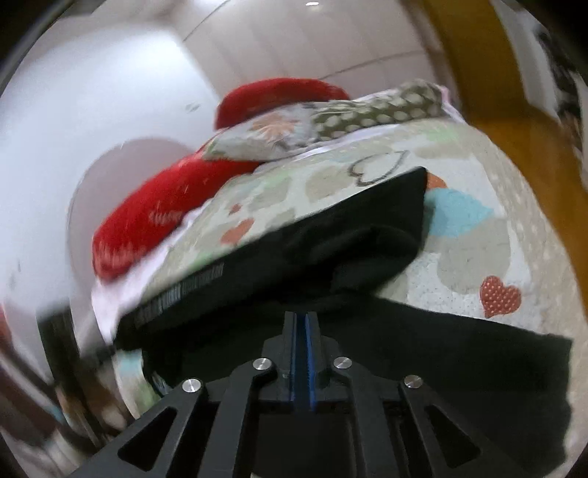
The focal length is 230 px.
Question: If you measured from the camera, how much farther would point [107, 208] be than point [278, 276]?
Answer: From the camera, point [107, 208] is more distant than point [278, 276] by 38.4 inches.

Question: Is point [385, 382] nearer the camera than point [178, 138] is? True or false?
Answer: true

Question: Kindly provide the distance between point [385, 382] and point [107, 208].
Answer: A string stretched from point [385, 382] to point [107, 208] would measure 73.1 inches.

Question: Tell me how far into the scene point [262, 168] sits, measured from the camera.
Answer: Relative to the camera, point [262, 168] sits at a depth of 30.0 inches.

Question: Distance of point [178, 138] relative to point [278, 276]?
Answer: The distance separating point [278, 276] and point [178, 138] is roughly 82.9 inches.

